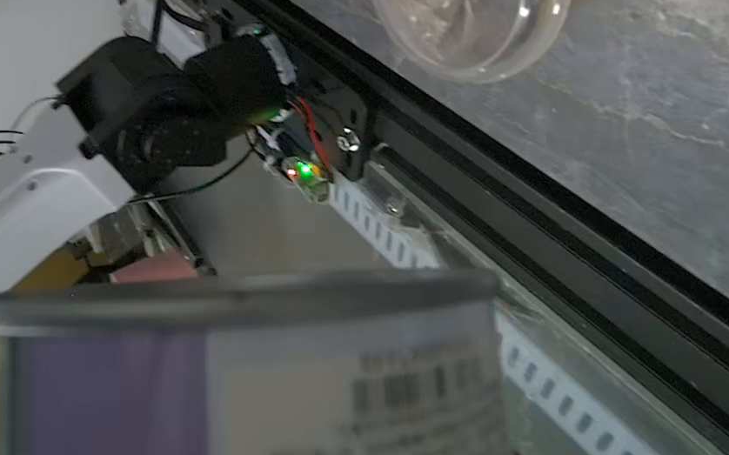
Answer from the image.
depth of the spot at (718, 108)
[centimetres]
23.1 centimetres
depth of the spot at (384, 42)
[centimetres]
33.6 centimetres
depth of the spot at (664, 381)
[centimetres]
30.9 centimetres
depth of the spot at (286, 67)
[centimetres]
39.4 centimetres
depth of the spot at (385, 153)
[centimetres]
38.2 centimetres
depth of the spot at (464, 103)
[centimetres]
31.8 centimetres
